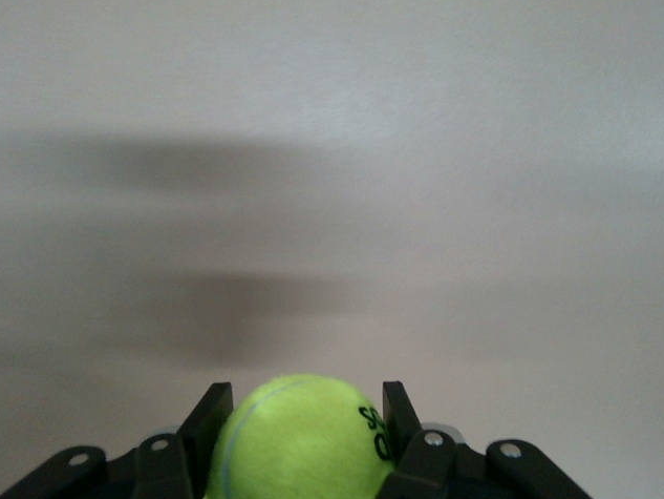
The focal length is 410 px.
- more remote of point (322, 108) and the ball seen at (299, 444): Point (322, 108)
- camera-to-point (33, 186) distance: 250 millimeters
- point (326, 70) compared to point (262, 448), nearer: Point (262, 448)
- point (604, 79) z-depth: 283 millimeters
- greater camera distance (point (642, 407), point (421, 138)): Point (642, 407)
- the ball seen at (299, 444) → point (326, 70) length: 218 millimeters
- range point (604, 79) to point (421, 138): 139 millimeters
